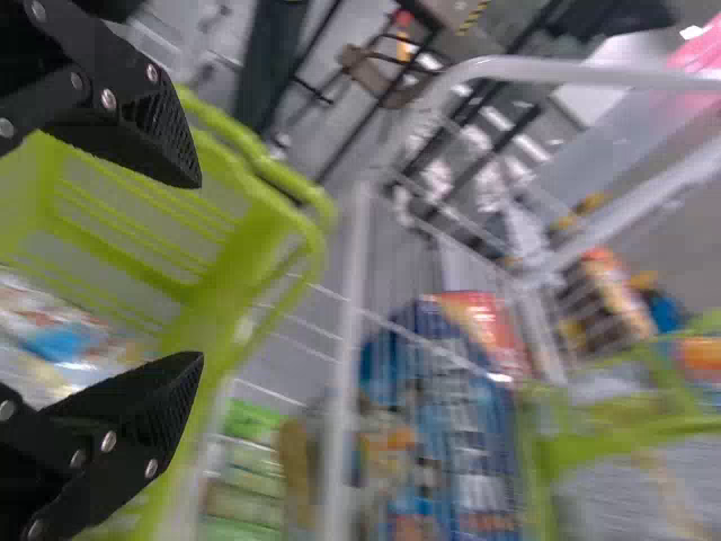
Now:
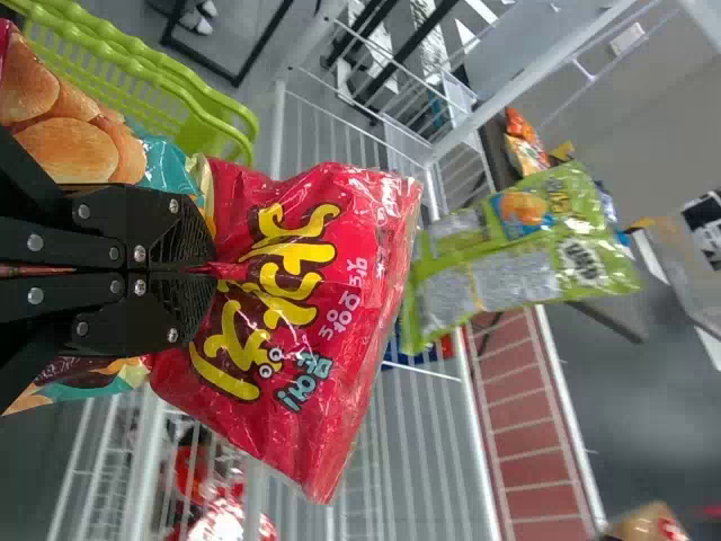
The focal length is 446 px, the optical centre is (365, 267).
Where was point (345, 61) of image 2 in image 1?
[405, 189]
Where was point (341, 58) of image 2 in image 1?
[400, 186]
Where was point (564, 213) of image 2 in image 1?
out of view
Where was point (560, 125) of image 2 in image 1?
[640, 252]
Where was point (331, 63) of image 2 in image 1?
[393, 190]
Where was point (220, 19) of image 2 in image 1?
[293, 150]
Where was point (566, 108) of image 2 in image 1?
[646, 235]
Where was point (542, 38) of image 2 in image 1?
[608, 168]
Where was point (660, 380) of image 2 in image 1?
out of view
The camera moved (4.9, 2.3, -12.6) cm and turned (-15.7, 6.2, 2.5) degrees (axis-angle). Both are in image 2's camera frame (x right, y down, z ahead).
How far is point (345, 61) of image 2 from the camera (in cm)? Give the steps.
In image 1: (405, 189)
Lens distortion: small
With the camera's turn undone = (405, 189) rotated by (15.7, -6.2, -2.5) degrees = (351, 53)
Disparity in y = 53 - 61 = -8 px, too small to triangulate
Estimated depth: about 271.1 cm
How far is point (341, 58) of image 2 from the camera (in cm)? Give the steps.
In image 1: (400, 186)
Lens distortion: small
With the camera's turn undone = (400, 186) rotated by (15.7, -6.2, -2.5) degrees = (346, 49)
Disparity in y = 49 - 58 = -9 px, too small to triangulate
Estimated depth: about 268.5 cm
